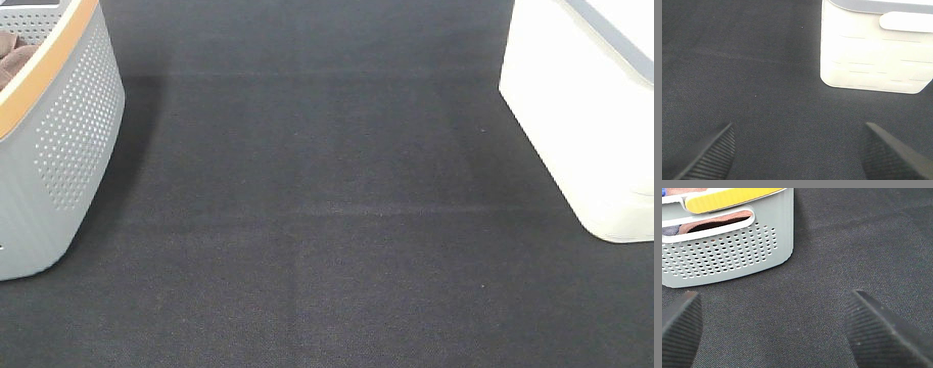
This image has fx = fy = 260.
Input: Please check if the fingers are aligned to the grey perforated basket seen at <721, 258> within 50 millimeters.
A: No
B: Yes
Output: A
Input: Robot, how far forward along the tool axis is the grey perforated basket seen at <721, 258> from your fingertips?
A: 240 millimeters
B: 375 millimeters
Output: A
